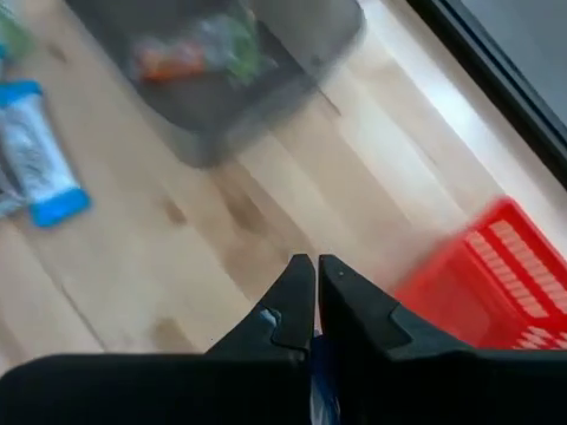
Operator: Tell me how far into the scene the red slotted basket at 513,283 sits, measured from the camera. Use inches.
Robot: 11.0 inches or so.
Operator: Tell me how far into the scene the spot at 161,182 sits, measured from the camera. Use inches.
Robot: 10.4 inches or so.
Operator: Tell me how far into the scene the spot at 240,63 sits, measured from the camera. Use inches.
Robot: 11.1 inches or so.
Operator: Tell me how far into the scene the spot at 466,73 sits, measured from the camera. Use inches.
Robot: 13.2 inches or so.
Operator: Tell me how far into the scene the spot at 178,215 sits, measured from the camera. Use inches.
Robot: 10.2 inches or so.
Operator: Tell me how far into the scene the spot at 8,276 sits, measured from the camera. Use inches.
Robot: 9.1 inches or so.
